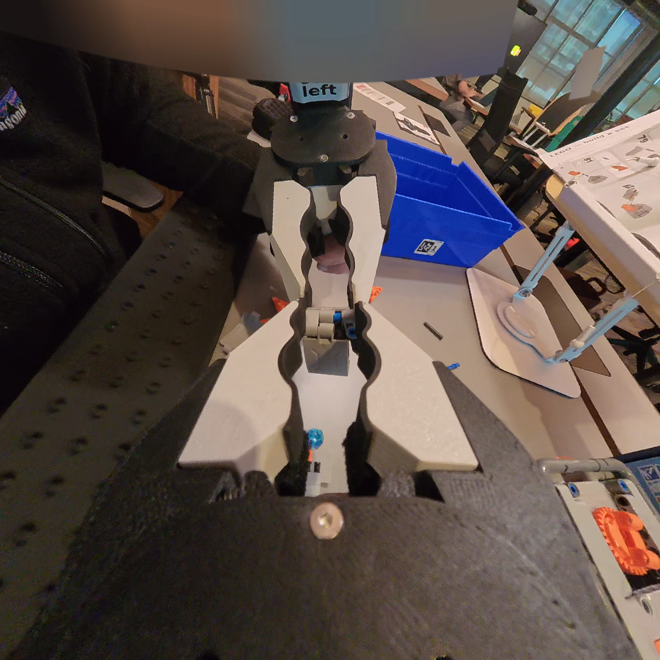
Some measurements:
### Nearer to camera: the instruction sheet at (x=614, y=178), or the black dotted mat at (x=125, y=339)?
The black dotted mat is nearer.

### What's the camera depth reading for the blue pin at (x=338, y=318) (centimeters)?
I'd say 14.5cm.

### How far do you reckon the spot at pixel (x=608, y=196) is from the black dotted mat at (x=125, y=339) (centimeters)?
54.6cm or so.

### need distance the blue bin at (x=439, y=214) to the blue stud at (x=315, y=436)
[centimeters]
I get 33.2cm.

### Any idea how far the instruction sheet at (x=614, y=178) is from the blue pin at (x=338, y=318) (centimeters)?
That's roughly 46.8cm.

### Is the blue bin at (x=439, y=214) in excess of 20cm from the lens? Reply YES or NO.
YES

